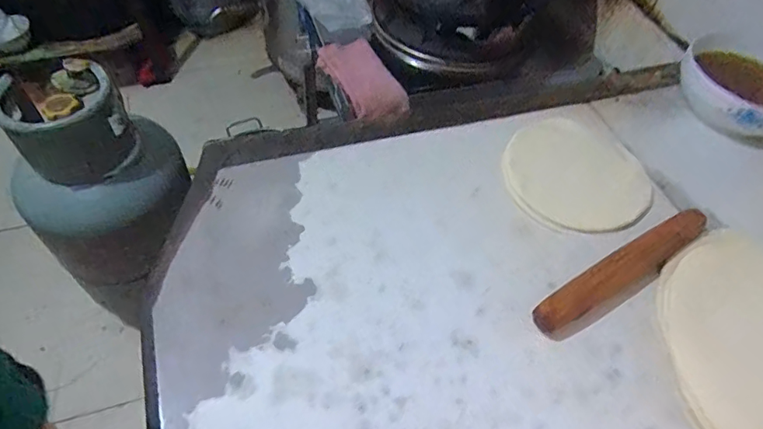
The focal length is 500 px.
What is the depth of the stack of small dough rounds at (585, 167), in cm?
60.8
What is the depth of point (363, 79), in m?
0.858
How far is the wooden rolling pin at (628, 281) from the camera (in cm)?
53.2
